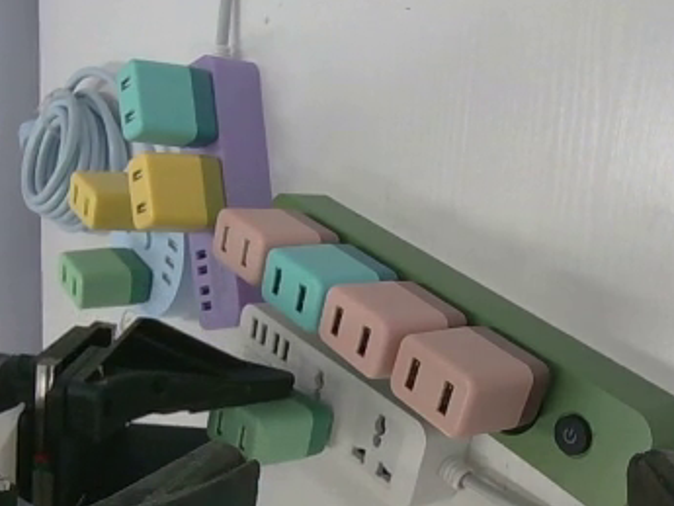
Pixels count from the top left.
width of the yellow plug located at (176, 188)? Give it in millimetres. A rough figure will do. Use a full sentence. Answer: The yellow plug located at (176, 188) is roughly 48 mm across.
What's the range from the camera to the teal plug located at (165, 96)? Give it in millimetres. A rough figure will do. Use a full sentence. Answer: The teal plug located at (165, 96) is at a depth of 410 mm.
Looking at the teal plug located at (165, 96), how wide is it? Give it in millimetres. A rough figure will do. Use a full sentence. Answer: The real width of the teal plug located at (165, 96) is roughly 49 mm.
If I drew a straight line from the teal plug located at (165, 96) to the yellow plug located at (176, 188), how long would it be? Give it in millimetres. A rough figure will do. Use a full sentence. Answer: The 3D distance between the teal plug located at (165, 96) and the yellow plug located at (176, 188) comes to 50 mm.
